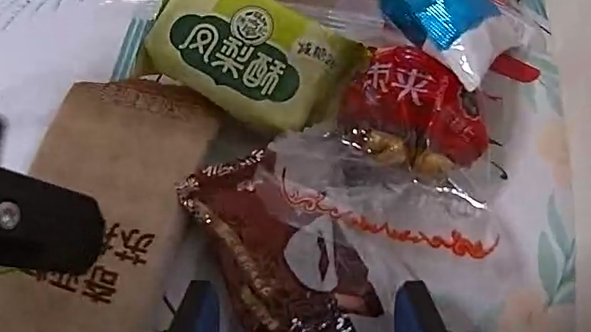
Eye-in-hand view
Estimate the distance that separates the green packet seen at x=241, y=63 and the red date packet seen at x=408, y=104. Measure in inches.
2.0 in.

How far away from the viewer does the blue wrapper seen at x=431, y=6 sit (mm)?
139 mm.

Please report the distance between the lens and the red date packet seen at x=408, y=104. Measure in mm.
136 mm.

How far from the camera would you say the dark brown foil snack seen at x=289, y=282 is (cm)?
13.3 cm.

